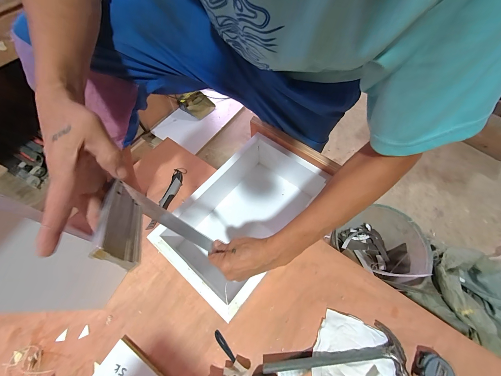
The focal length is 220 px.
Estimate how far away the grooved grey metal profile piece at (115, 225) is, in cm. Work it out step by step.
Endpoints: (120, 181), (95, 257)
Real size ≈ 9.3 cm
Apparent size = √((120 − 95)² + (257 − 181)²) = 80 px
Distance = focal length × real size ÷ apparent size = 220 × 9.3 ÷ 80 = 25.6 cm
